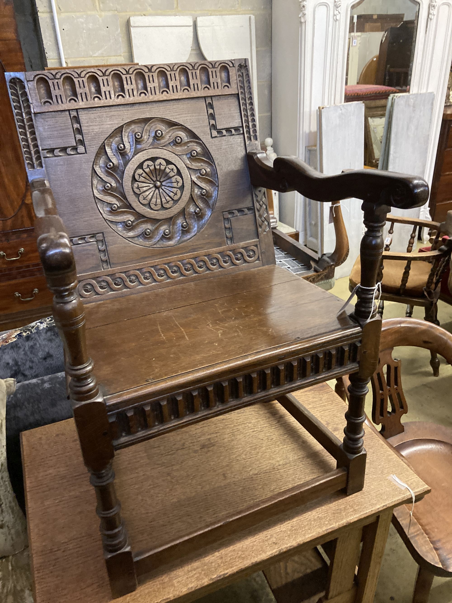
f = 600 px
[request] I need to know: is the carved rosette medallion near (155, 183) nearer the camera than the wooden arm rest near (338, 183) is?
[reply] No.
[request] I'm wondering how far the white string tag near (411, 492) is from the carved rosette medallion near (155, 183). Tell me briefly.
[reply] About 0.92 m, straight-line.
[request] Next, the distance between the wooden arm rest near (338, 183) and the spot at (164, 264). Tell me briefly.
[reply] Best guess: 0.49 m.
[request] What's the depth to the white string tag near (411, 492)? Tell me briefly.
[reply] Roughly 1.30 m from the viewpoint.
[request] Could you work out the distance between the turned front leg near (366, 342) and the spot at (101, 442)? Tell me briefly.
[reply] approx 0.56 m
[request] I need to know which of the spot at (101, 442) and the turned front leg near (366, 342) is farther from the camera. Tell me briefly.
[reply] the turned front leg near (366, 342)
